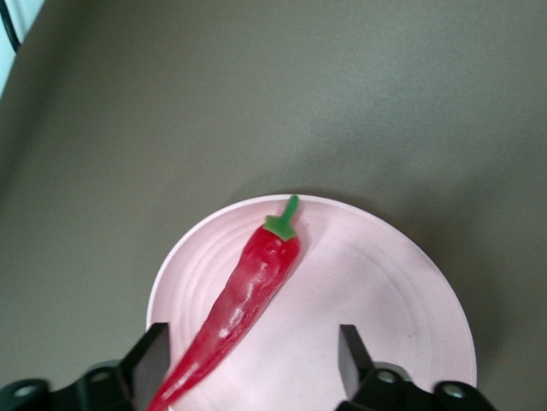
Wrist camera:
<question>If the pink plate at 361,274 were slid sideways to the farther side edge of the photo, which edge would it reach, left or right?</question>
<answer>left</answer>
<question>Which way should the camera turn, right or left, for the pink plate at 361,274 to still be visible after whatever is at the centre of the current view has left the frame?</question>
<answer>right</answer>
